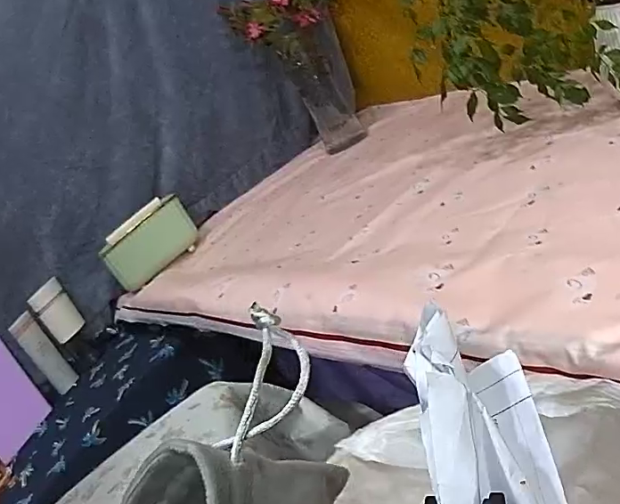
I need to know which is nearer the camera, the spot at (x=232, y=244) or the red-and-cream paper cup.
not visible
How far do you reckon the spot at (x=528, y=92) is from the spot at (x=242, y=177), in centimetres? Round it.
70
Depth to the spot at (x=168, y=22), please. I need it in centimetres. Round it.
117
